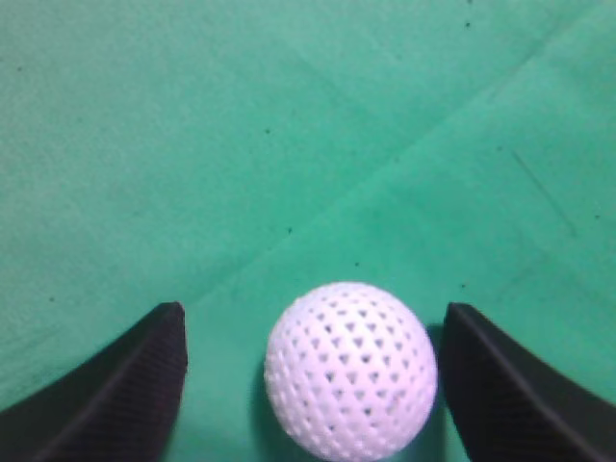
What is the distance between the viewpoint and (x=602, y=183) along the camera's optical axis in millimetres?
133

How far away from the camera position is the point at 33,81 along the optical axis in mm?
131

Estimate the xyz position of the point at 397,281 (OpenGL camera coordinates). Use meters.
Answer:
(0.025, -0.019, -0.134)

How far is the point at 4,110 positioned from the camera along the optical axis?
0.429 ft

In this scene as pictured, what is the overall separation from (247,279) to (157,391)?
0.134 ft

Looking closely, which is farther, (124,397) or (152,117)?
(152,117)

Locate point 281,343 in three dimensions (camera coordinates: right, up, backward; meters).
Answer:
(-0.006, -0.028, -0.103)

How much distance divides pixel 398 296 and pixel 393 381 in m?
0.039

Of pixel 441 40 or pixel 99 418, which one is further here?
pixel 441 40

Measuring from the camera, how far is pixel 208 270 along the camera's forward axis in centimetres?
13.3

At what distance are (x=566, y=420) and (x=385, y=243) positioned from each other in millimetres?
68

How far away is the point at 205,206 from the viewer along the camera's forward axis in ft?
0.435

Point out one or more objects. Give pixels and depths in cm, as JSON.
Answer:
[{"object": "ball", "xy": [350, 368], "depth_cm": 9.6}]

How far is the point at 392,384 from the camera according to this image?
3.84 inches

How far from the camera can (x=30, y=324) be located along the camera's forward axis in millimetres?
134

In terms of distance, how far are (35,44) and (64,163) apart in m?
0.033

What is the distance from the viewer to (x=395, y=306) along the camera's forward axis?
10.6 cm

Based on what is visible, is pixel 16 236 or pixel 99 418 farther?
pixel 16 236
